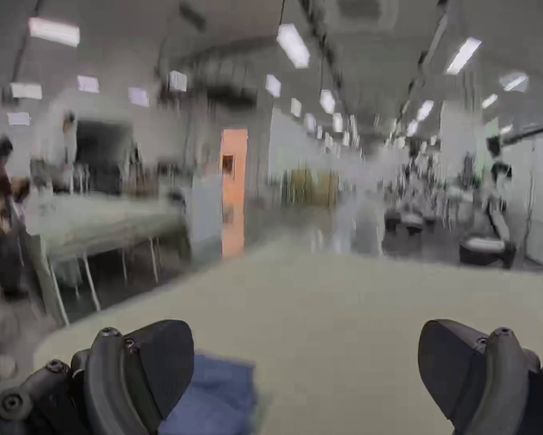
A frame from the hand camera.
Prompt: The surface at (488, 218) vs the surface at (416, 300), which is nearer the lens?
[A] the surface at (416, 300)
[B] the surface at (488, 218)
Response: [A]

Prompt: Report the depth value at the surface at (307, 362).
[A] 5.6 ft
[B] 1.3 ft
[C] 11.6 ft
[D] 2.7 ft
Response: [B]

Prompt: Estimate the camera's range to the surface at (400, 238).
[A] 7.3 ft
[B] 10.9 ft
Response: [B]

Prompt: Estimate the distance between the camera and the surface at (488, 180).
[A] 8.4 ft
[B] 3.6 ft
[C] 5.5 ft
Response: [C]

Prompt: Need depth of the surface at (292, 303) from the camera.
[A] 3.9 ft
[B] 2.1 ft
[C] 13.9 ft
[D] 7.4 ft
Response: [B]

